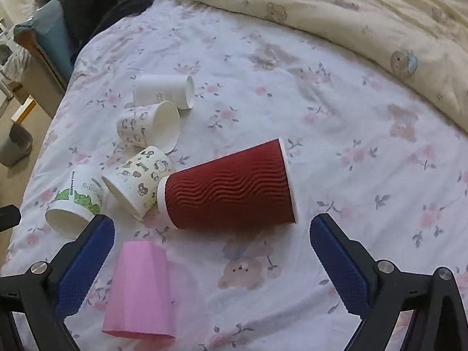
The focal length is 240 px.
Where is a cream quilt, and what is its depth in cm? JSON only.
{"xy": [395, 5], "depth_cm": 34.6}
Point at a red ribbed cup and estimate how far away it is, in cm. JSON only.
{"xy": [240, 190], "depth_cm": 20.5}
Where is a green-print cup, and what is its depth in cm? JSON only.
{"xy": [78, 201], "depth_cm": 24.8}
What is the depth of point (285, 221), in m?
0.203
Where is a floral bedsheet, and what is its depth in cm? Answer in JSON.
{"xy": [406, 185], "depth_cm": 21.1}
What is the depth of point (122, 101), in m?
0.440
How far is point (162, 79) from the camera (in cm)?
35.5
